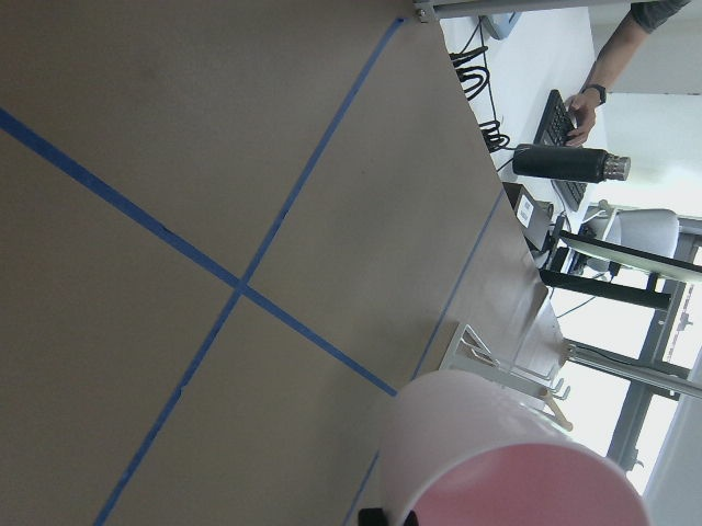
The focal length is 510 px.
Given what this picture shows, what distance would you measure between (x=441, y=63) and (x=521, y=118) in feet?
1.747

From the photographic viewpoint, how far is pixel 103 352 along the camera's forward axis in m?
0.385

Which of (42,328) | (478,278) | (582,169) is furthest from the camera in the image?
(582,169)

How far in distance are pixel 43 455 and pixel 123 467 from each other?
2.79 inches

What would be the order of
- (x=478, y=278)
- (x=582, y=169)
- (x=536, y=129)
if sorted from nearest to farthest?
(x=478, y=278) < (x=582, y=169) < (x=536, y=129)

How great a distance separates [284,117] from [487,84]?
0.533 m

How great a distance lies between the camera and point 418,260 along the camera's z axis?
0.716 m

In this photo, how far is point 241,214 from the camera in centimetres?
45.8

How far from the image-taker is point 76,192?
13.59 inches

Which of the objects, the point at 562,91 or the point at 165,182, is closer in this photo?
the point at 165,182

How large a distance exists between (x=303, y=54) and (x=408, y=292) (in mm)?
358

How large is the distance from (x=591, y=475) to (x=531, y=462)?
2.2 centimetres

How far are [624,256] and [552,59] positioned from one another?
0.483m

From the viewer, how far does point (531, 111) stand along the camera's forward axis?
44.86 inches

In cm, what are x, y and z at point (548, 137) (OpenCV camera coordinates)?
(47.4, -30.9, 122.5)

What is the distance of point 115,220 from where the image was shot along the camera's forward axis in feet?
1.217

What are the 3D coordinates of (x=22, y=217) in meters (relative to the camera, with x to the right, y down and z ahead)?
(-0.209, -0.031, 0.323)

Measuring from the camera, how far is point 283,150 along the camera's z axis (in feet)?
1.570

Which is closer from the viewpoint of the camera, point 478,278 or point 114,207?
point 114,207

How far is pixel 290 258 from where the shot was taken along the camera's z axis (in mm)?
518

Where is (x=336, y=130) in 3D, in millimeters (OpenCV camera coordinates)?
(-16, -140, 528)

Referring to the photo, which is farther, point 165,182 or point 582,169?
point 582,169

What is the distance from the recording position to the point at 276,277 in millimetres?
509
